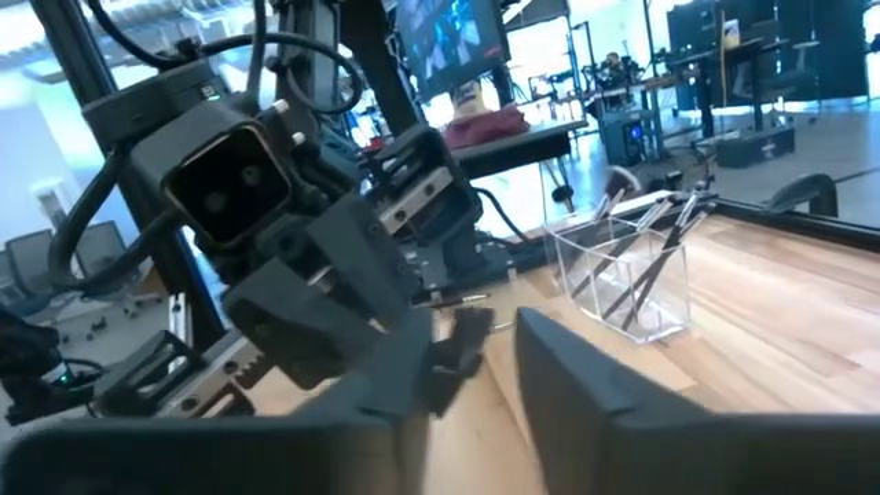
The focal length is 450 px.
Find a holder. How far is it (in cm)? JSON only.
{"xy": [622, 275], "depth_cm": 39.0}
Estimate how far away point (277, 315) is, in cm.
16.7
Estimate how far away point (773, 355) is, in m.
0.330
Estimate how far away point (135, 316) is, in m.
3.728
